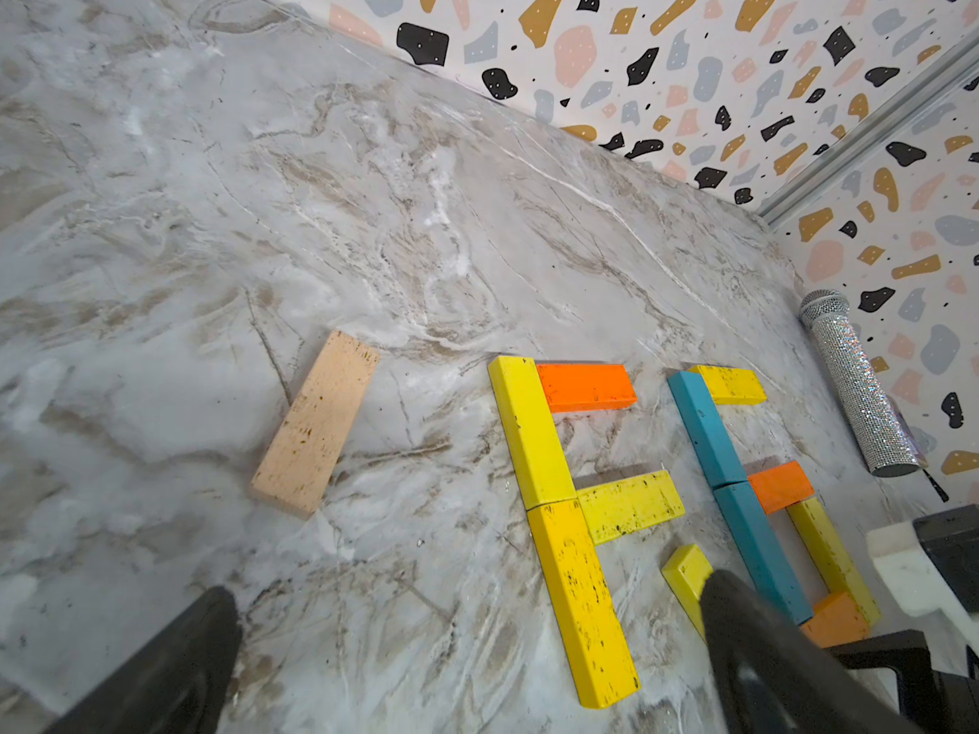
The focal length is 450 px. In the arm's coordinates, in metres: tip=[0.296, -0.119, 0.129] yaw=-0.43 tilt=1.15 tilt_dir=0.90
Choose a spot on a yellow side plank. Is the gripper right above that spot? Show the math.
Yellow side plank: at (833, 559)
Spot straight below the gripper: (319, 649)
Error right in the picture ≈ 0.388 m
Error up in the picture ≈ 0.065 m
Picture right, in the arm's axes = (cos(yaw), sin(yaw)) = (cos(-0.43), sin(-0.43)) = (0.909, -0.417)
Picture up, in the arm's axes = (-sin(yaw), cos(yaw)) = (0.417, 0.909)
Move = error right * picture right + error up * picture up = 0.388 * (0.909, -0.417) + 0.065 * (0.417, 0.909) = (0.380, -0.103) m
Target = tip + move = (0.296, -0.119) + (0.380, -0.103) = (0.676, -0.222) m
Length of the move = sqrt(0.380^2 + (-0.103)^2) = 0.394 m
Lined up (within 0.02 m)? 0.394 >= 0.02, so no
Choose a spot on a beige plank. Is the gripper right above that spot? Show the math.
Beige plank: at (316, 421)
Spot straight below the gripper: (319, 649)
Error right in the picture ≈ -0.020 m
Error up in the picture ≈ 0.084 m
Picture right, in the arm's axes = (cos(yaw), sin(yaw)) = (cos(-0.43), sin(-0.43)) = (0.909, -0.417)
Picture up, in the arm's axes = (-sin(yaw), cos(yaw)) = (0.417, 0.909)
Move = error right * picture right + error up * picture up = -0.020 * (0.909, -0.417) + 0.084 * (0.417, 0.909) = (0.017, 0.085) m
Target = tip + move = (0.296, -0.119) + (0.017, 0.085) = (0.313, -0.034) m
Length of the move = sqrt(0.017^2 + 0.085^2) = 0.087 m
Lined up (within 0.02 m)? 0.087 >= 0.02, so no
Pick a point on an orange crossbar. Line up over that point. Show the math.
Orange crossbar: at (780, 486)
Spot straight below the gripper: (319, 649)
Error right in the picture ≈ 0.352 m
Error up in the picture ≈ 0.113 m
Picture right, in the arm's axes = (cos(yaw), sin(yaw)) = (cos(-0.43), sin(-0.43)) = (0.909, -0.417)
Picture up, in the arm's axes = (-sin(yaw), cos(yaw)) = (0.417, 0.909)
Move = error right * picture right + error up * picture up = 0.352 * (0.909, -0.417) + 0.113 * (0.417, 0.909) = (0.367, -0.044) m
Target = tip + move = (0.296, -0.119) + (0.367, -0.044) = (0.663, -0.163) m
Length of the move = sqrt(0.367^2 + (-0.044)^2) = 0.370 m
Already lined up (within 0.02 m)? 0.370 >= 0.02, so no
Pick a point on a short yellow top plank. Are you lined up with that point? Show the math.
Short yellow top plank: at (729, 384)
Spot straight below the gripper: (319, 649)
Error right in the picture ≈ 0.331 m
Error up in the picture ≈ 0.198 m
Picture right, in the arm's axes = (cos(yaw), sin(yaw)) = (cos(-0.43), sin(-0.43)) = (0.909, -0.417)
Picture up, in the arm's axes = (-sin(yaw), cos(yaw)) = (0.417, 0.909)
Move = error right * picture right + error up * picture up = 0.331 * (0.909, -0.417) + 0.198 * (0.417, 0.909) = (0.383, 0.042) m
Target = tip + move = (0.296, -0.119) + (0.383, 0.042) = (0.679, -0.077) m
Length of the move = sqrt(0.383^2 + 0.042^2) = 0.385 m
Lined up (within 0.02 m)? 0.385 >= 0.02, so no
